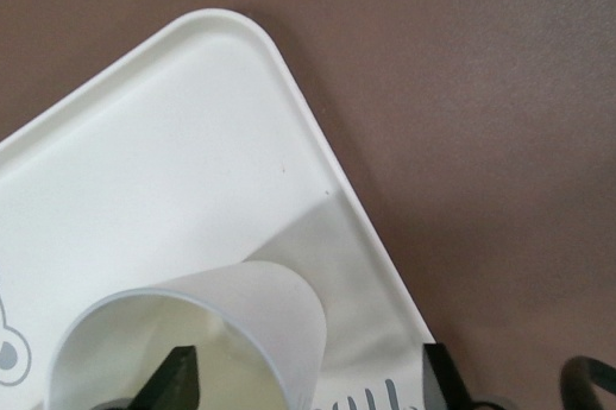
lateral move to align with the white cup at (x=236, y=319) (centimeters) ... 1.9 to the left
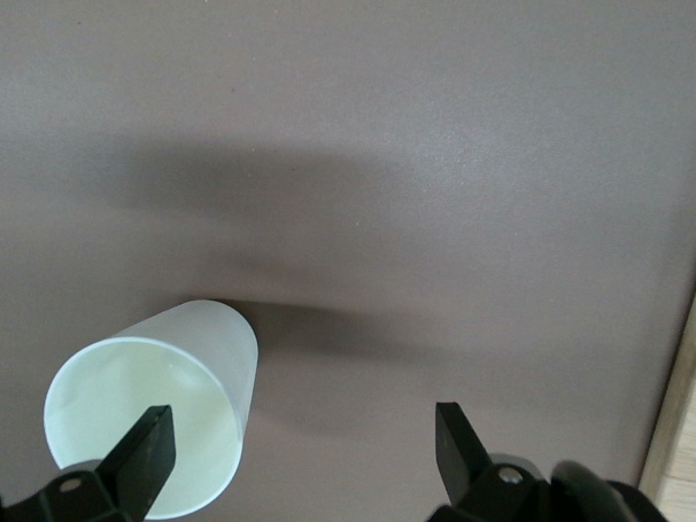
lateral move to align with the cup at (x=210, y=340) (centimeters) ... 4.0 to the left
